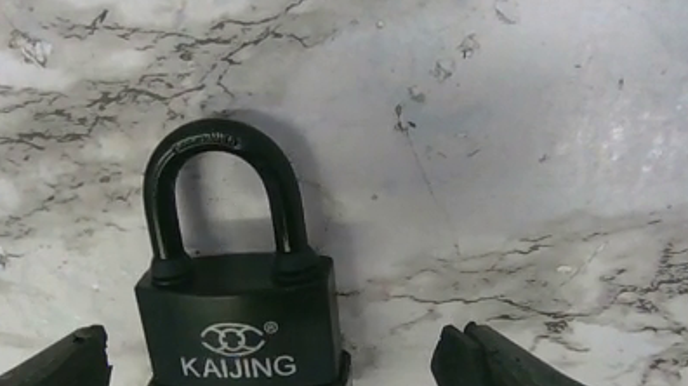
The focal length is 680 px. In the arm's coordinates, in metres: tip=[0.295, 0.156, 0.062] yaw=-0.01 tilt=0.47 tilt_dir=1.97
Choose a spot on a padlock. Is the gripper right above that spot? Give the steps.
Padlock: pixel (244, 341)
Going straight down, the gripper lands at: (306, 287)
Gap right in the picture ≈ -0.015 m
Gap up in the picture ≈ -0.014 m
Picture right, in the arm's axes = (cos(yaw), sin(yaw)) = (cos(-0.01), sin(-0.01)) = (1.000, -0.010)
Picture up, in the arm's axes = (-sin(yaw), cos(yaw)) = (0.010, 1.000)
Move = gap right * picture right + gap up * picture up = -0.015 * (1.000, -0.010) + (-0.014) * (0.010, 1.000) = (-0.015, -0.014) m
New position = tip + move = (0.295, 0.156) + (-0.015, -0.014) = (0.280, 0.142) m
Distance to move = sqrt((-0.015)^2 + (-0.014)^2) = 0.021 m
Lined up (within 0.02 m)? 0.021 >= 0.02, so no
